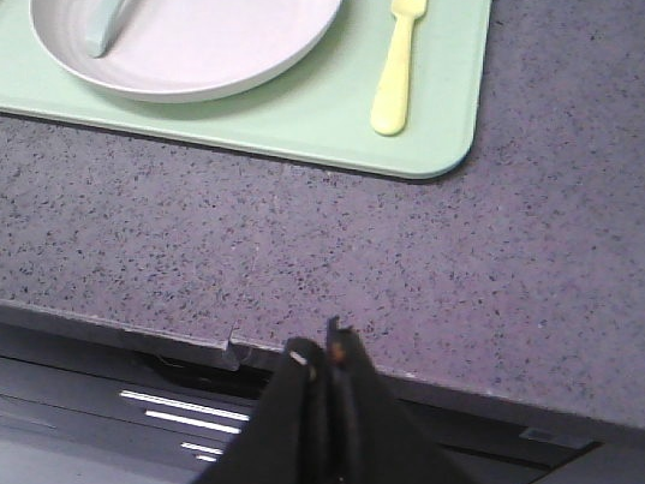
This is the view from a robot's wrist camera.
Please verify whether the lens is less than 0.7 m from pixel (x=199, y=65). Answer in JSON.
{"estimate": true}
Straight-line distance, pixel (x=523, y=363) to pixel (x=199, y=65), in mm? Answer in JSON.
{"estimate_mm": 284}
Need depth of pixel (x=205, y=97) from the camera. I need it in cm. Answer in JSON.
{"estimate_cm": 37.3}
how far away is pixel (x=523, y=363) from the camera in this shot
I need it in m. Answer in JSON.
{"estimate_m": 0.303}
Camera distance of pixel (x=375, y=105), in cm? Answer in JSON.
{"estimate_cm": 38.1}
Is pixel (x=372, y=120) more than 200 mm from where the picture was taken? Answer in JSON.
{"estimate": true}
